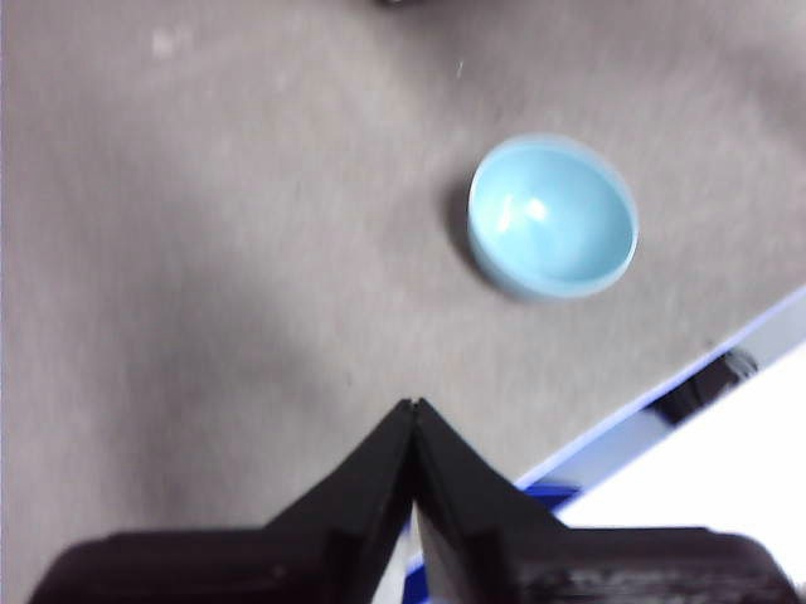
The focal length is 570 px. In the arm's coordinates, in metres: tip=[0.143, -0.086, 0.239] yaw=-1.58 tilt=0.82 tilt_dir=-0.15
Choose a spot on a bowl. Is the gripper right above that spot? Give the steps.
Bowl: at (552, 215)
Where the gripper would land: (352, 529)
Offset right in the picture ≈ 0.143 m
Offset up in the picture ≈ 0.226 m
Picture right, in the arm's axes = (cos(yaw), sin(yaw)) = (cos(-1.58), sin(-1.58)) = (-0.009, -1.000)
Picture up, in the arm's axes = (-sin(yaw), cos(yaw)) = (1.000, -0.009)
Move = offset right · picture right + offset up · picture up = 0.143 · (-0.009, -1.000) + 0.226 · (1.000, -0.009) = (0.225, -0.145) m
Goal = tip + move = (0.143, -0.086) + (0.225, -0.145) = (0.368, -0.231) m
Distance to move = √(0.225² + (-0.145)²) = 0.268 m
Lined up (within 0.02 m)? 0.268 ≥ 0.02, so no
